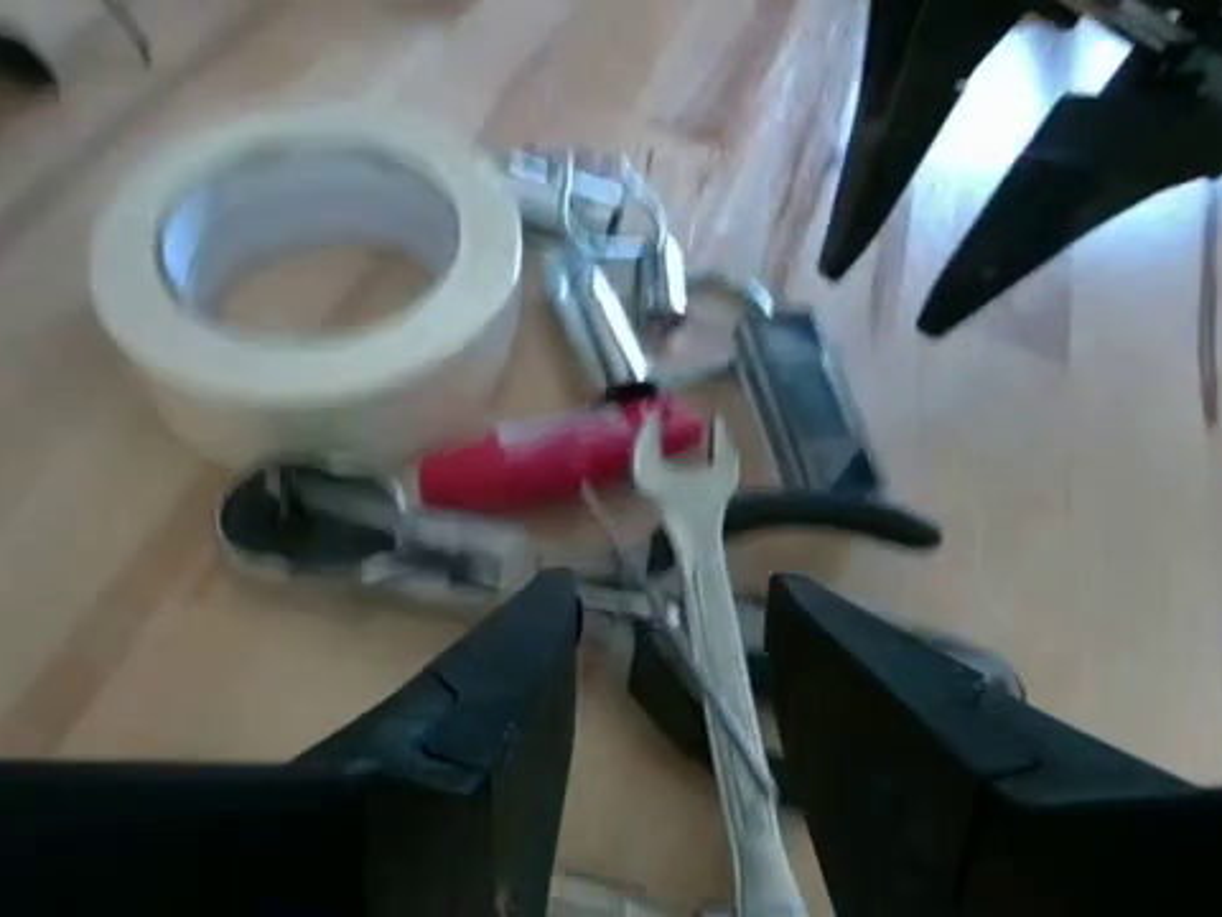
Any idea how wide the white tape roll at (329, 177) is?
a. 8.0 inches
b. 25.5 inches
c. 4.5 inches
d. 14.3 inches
c
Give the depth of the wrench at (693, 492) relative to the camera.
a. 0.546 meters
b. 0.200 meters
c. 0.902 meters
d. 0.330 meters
b
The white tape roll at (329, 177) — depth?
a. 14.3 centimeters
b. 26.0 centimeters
b
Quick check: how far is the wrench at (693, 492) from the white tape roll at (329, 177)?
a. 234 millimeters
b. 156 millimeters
b
